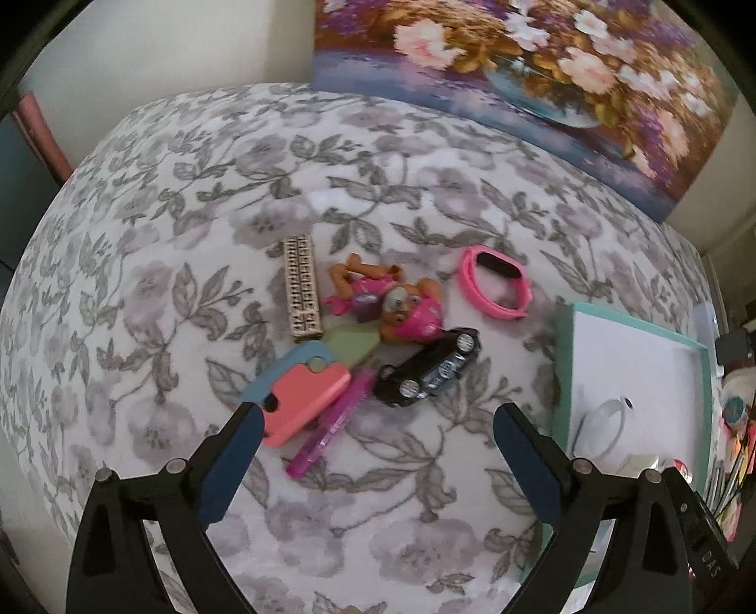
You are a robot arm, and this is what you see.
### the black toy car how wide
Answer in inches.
1.1

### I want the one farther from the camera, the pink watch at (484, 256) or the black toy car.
pink watch

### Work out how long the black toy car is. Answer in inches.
2.8

